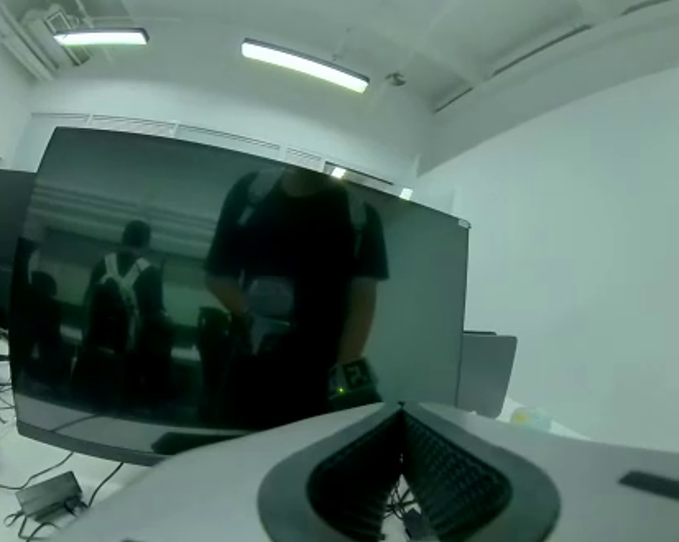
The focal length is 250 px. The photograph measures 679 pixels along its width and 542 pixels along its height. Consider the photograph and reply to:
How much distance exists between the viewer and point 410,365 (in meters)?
0.32

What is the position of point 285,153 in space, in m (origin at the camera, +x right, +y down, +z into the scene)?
(-0.590, -1.202, 2.497)

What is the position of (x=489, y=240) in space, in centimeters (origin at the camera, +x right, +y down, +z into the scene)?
(109.6, -24.1, 161.3)

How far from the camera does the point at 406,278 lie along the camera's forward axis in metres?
0.33

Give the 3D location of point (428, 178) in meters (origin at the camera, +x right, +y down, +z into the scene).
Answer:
(0.939, -1.043, 2.523)

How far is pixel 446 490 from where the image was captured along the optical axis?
0.06 meters

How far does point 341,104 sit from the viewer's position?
255.8 cm

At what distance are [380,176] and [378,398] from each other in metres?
2.78

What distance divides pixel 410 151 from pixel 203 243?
3071mm

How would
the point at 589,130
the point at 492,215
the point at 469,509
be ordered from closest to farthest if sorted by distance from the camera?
the point at 469,509 → the point at 589,130 → the point at 492,215

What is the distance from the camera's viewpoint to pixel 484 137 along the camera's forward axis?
189.4 cm

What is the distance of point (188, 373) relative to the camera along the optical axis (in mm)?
242

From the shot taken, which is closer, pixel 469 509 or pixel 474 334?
pixel 469 509

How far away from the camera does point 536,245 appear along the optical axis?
123.0 cm

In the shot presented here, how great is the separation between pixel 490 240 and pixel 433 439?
1.89m

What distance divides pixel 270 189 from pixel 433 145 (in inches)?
120.02

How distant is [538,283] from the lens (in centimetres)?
118.3

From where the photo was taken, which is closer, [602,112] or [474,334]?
[474,334]

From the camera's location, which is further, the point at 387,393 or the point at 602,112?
the point at 602,112

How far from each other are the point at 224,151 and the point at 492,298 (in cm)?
174.4

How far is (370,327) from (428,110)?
3.46m

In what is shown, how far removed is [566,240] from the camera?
1.04 m

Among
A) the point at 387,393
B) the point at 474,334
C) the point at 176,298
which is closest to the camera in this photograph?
the point at 176,298
